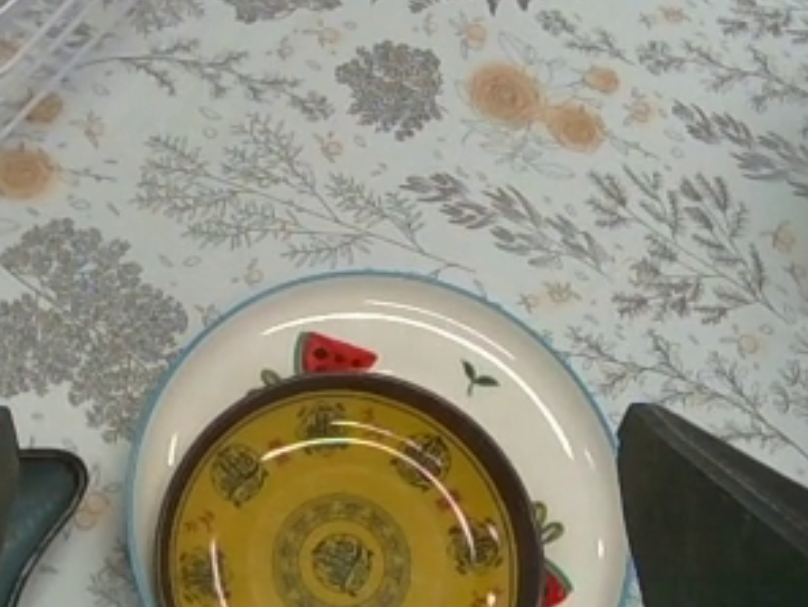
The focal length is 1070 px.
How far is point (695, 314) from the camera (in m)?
0.518
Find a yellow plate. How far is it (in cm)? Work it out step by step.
Location: (344, 548)
Edge pixels: (159, 570), (542, 570)
Span in the image = 542 - 159 = 383 px
Actual span ≈ 14.8 cm
Depth = focal length * actual span / span in the image = 1070 * 14.8 / 383 = 41.3 cm
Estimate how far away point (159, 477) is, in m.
0.422
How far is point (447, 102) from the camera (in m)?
0.557
